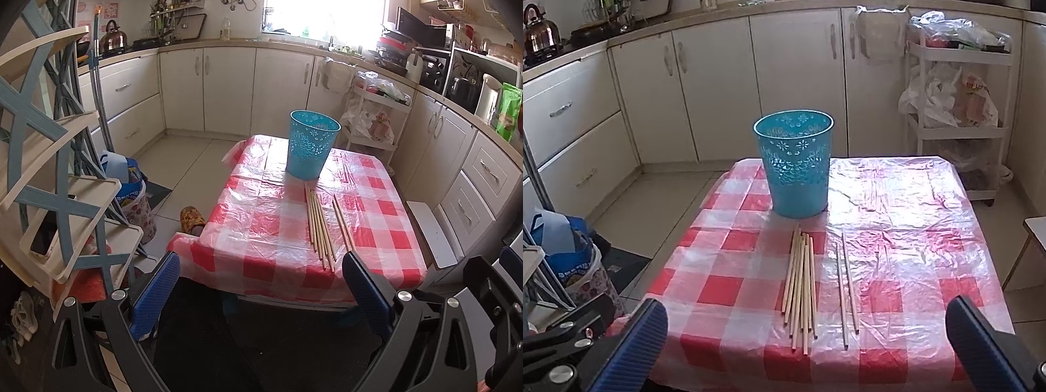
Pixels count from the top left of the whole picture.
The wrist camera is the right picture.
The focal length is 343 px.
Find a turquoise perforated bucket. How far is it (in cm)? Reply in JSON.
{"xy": [796, 172], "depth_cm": 54.2}
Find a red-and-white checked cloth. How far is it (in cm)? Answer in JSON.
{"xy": [738, 290], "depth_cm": 46.7}
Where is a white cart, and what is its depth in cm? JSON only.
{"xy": [960, 113], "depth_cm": 116.3}
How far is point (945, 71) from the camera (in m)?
1.025
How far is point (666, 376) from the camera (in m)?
0.422
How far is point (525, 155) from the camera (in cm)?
72.3
